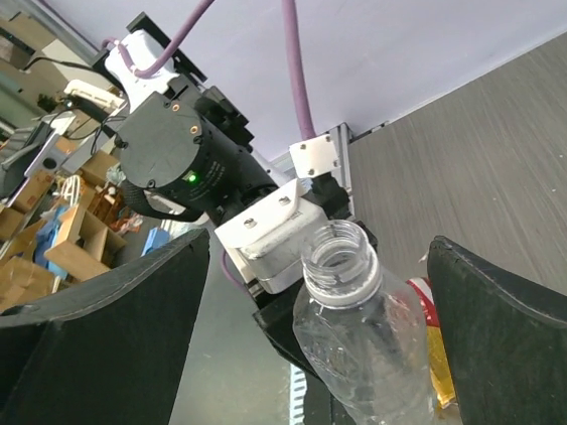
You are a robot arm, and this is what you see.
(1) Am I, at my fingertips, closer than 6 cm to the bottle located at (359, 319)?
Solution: Yes
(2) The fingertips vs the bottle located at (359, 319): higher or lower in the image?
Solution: Higher
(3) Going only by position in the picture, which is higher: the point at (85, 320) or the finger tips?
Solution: The finger tips
